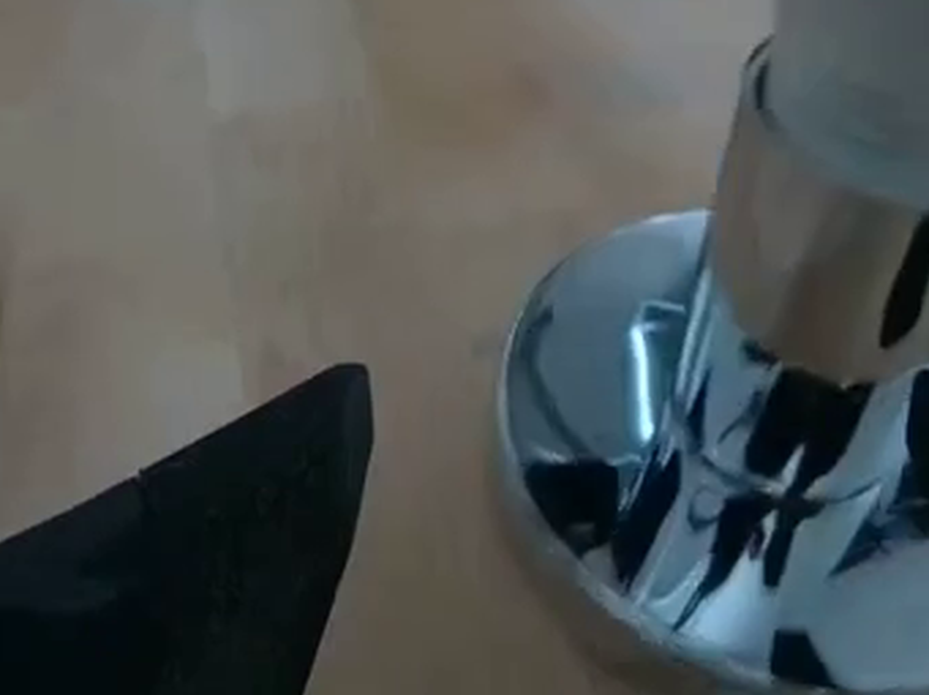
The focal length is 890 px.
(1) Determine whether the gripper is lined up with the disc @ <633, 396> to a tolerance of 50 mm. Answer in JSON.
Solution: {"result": true}
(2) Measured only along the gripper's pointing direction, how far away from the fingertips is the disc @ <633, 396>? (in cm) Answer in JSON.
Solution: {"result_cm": 3.5}
